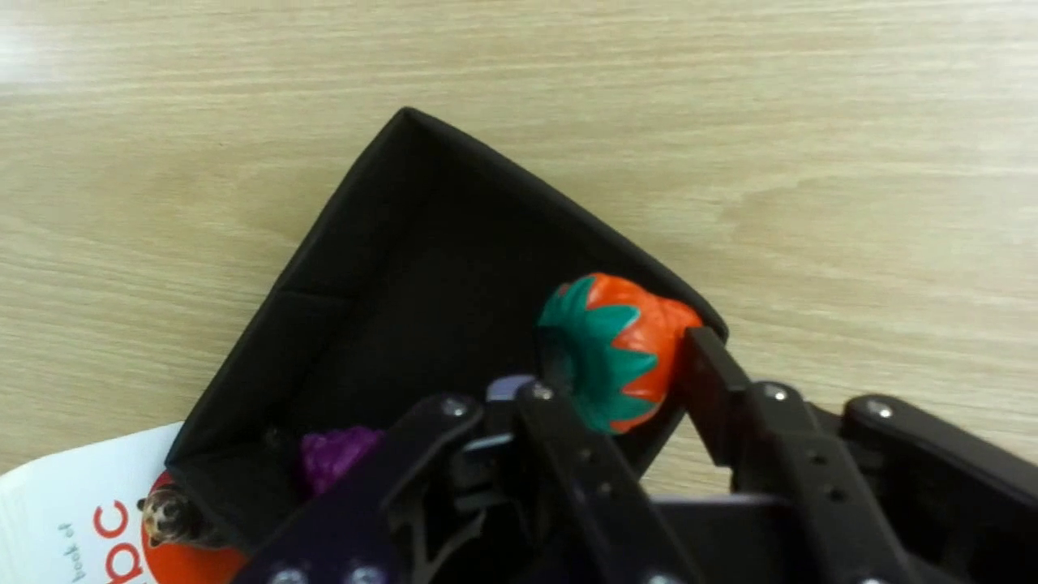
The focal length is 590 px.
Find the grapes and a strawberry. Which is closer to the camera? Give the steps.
Grapes: at (337, 456), depth ≈ 23.0 cm
Strawberry: at (612, 349), depth ≈ 15.2 cm
Comparison: 15.2 < 23.0
Answer: strawberry
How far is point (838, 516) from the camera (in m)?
0.082
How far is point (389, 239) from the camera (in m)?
0.259
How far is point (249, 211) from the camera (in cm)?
28.6
